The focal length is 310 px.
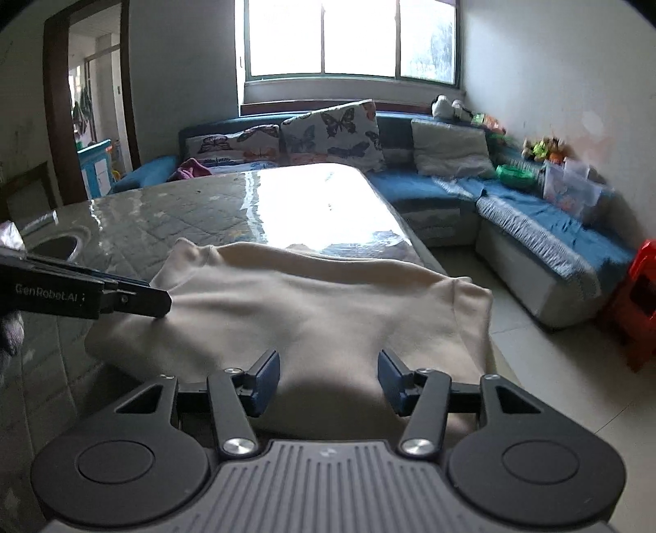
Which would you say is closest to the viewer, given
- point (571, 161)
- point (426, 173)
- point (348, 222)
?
point (348, 222)

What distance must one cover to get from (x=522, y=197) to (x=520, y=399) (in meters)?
1.83

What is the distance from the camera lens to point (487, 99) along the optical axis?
2.06 metres

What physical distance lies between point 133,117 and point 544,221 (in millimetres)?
2645

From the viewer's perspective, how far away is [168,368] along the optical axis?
16.8cm

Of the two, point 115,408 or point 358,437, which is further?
point 358,437

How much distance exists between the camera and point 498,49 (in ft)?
5.44

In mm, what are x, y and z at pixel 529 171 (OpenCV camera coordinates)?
(1325, -744, 1590)

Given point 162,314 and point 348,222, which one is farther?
point 348,222

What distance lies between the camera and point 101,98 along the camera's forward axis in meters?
2.68

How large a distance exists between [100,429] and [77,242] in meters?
0.51

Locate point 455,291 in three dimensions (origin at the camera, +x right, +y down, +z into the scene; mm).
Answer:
(97, 6, 220)

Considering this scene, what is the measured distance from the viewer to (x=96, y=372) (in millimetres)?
181

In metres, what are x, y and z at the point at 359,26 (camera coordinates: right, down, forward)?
(0.278, -2.343, 2.026)

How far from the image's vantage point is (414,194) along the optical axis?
148.3cm

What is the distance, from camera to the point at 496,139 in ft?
6.11

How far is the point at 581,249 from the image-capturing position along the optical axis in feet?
3.22

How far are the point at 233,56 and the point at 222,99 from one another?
321mm

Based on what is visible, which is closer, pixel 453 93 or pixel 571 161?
pixel 571 161

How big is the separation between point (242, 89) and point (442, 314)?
8.260 ft

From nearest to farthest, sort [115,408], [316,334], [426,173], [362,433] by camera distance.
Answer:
[115,408]
[362,433]
[316,334]
[426,173]

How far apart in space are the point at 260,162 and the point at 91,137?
3.05 metres

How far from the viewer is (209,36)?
1.41 m
